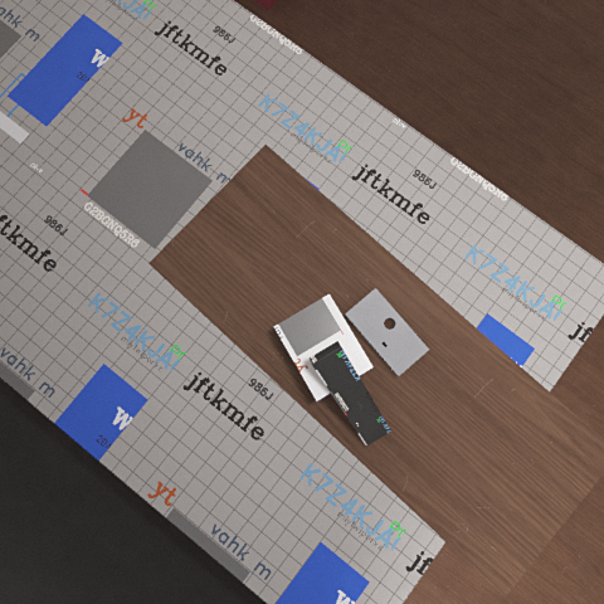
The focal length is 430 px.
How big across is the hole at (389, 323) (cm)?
1.6 cm.
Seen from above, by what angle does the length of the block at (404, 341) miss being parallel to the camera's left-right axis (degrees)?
50°.
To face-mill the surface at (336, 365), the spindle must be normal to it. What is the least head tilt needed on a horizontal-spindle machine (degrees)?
50°.
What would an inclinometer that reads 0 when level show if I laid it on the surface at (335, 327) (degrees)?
0°.
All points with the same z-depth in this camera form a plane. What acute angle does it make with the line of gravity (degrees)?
81°.
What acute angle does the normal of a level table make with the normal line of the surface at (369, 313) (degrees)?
0°.
